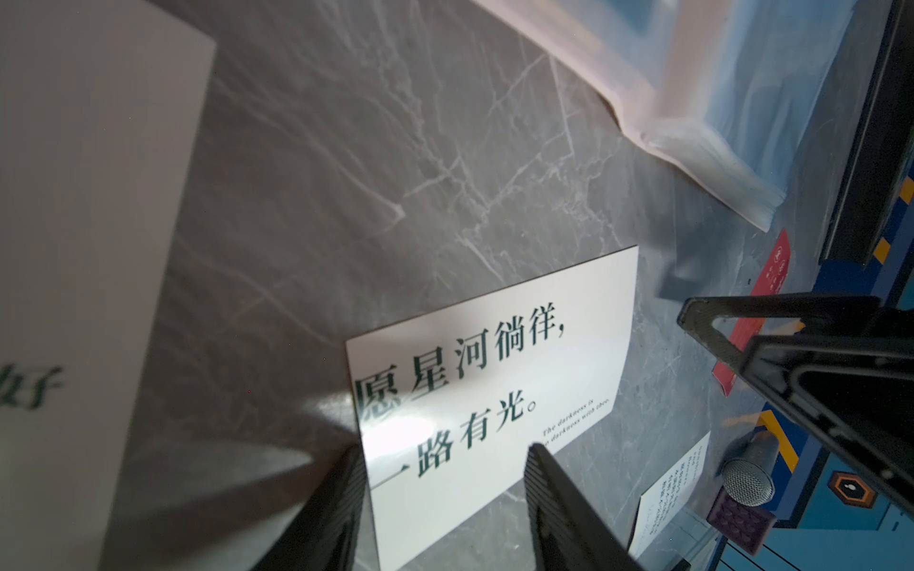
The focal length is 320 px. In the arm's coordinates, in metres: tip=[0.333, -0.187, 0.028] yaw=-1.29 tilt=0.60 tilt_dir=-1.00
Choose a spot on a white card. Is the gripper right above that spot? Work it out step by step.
White card: at (519, 358)
Going straight down, the gripper lands at: (421, 426)
Gap right in the image ≈ 0.045 m
Gap up in the image ≈ 0.010 m
Image right, in the arm's axes = (cos(yaw), sin(yaw)) = (cos(-1.29), sin(-1.29)) = (0.277, -0.961)
Image up, in the arm's axes = (-sin(yaw), cos(yaw)) = (0.961, 0.277)
Move = gap right * image right + gap up * image up = 0.045 * (0.277, -0.961) + 0.010 * (0.961, 0.277) = (0.022, -0.040) m
New position = tip + move = (0.333, -0.187) + (0.022, -0.040) = (0.355, -0.227) m
Distance to move = sqrt(0.022^2 + (-0.040)^2) = 0.046 m
Lined up (within 0.02 m)? 0.046 >= 0.02, so no
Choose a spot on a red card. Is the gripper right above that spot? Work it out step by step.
Red card: at (769, 282)
Going straight down, the gripper lands at: (421, 426)
Gap right in the image ≈ 0.381 m
Gap up in the image ≈ -0.019 m (measured in the arm's xy plane; from this camera angle, the point appears above the landing spot)
Image right, in the arm's axes = (cos(yaw), sin(yaw)) = (cos(-1.29), sin(-1.29)) = (0.277, -0.961)
Image up, in the arm's axes = (-sin(yaw), cos(yaw)) = (0.961, 0.277)
Move = gap right * image right + gap up * image up = 0.381 * (0.277, -0.961) + (-0.019) * (0.961, 0.277) = (0.087, -0.371) m
New position = tip + move = (0.333, -0.187) + (0.087, -0.371) = (0.420, -0.558) m
Distance to move = sqrt(0.087^2 + (-0.371)^2) = 0.381 m
Lined up (within 0.02 m)? 0.381 >= 0.02, so no
